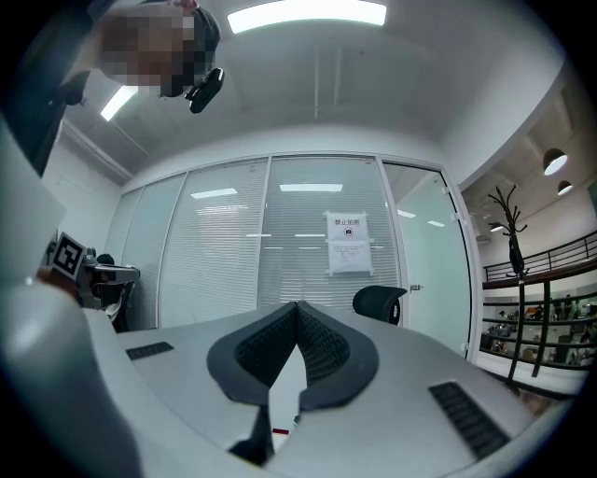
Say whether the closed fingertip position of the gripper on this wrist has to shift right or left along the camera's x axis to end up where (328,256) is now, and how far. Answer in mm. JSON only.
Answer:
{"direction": "right", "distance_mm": 214}

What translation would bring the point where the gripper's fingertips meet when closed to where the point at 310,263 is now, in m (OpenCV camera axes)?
(0.083, 0.140, 0.866)

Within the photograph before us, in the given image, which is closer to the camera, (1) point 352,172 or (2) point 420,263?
(2) point 420,263

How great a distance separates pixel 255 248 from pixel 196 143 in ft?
6.10

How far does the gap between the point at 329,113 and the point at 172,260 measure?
239.6 centimetres

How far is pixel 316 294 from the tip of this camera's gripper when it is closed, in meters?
0.88

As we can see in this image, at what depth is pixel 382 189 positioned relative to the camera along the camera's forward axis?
3.567 ft

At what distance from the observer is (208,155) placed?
140.8 centimetres

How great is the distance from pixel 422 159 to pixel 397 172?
43.8 cm

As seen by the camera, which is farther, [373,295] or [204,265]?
[204,265]

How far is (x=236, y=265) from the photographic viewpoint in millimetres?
1014

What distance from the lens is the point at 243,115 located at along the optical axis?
5.071 ft

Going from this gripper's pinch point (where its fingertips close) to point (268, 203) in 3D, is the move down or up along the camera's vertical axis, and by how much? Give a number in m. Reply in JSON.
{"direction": "up", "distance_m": 0.318}

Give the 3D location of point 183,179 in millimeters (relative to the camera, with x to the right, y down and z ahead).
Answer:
(-1398, -680, 1358)

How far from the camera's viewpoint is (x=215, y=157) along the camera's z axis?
4.525 feet

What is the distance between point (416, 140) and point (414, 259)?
146.6 cm

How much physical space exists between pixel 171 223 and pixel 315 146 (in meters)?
1.71

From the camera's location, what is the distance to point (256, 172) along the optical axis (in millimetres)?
1256

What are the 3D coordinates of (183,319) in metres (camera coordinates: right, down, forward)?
(-1.004, 0.725, 0.912)

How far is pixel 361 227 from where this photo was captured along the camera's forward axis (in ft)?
3.29

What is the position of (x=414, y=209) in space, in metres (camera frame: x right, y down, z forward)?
(1.036, -0.238, 1.055)

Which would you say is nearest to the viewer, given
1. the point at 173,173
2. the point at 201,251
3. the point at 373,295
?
the point at 373,295

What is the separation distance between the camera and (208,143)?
4.849ft

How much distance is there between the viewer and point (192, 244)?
1.10 m

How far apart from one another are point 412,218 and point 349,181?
2.124ft

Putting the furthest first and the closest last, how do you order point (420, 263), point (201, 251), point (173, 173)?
point (173, 173), point (201, 251), point (420, 263)

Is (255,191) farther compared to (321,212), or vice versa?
(255,191)
